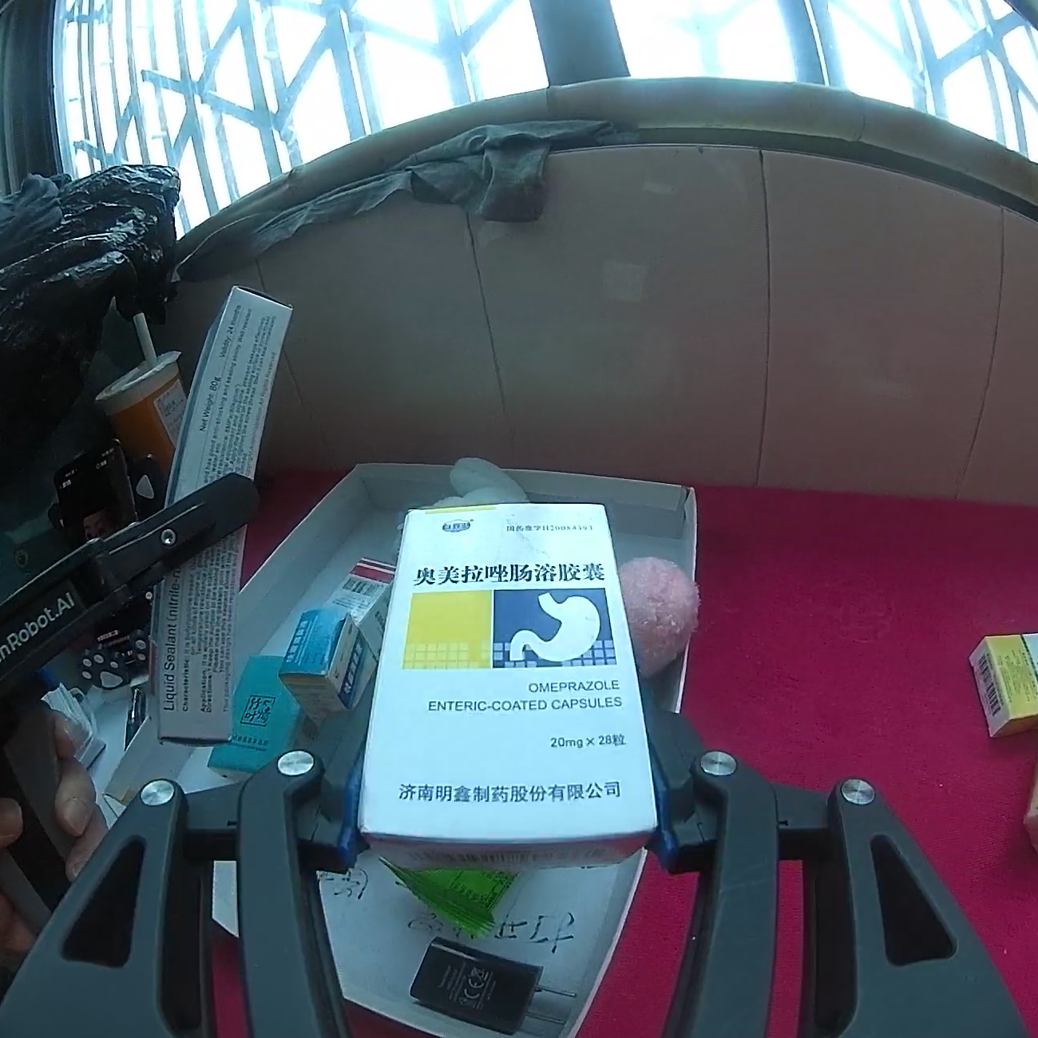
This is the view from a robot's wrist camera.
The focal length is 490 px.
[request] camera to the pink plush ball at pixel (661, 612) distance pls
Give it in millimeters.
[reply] 191 millimeters
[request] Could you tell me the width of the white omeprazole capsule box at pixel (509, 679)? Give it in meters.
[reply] 0.050 meters
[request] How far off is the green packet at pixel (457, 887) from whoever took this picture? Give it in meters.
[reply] 0.147 meters
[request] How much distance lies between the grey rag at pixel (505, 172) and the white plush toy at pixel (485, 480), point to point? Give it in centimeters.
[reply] 20.1 centimeters
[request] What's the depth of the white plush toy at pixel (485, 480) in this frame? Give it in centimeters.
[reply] 31.0 centimeters
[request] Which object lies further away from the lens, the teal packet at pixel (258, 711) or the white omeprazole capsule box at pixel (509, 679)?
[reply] the teal packet
